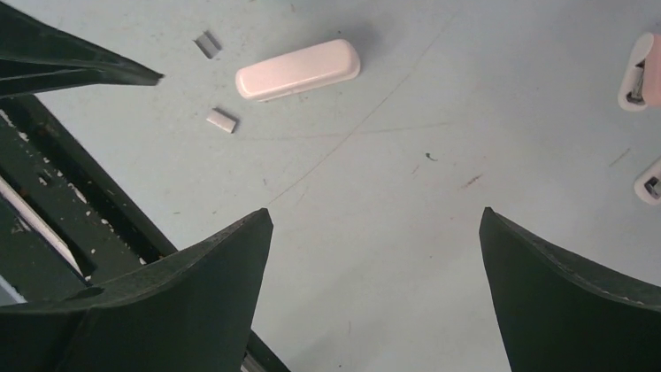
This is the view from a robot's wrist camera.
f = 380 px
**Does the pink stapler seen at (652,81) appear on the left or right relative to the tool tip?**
Hmm, right.

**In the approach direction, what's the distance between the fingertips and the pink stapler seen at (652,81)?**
177 mm from the fingertips.

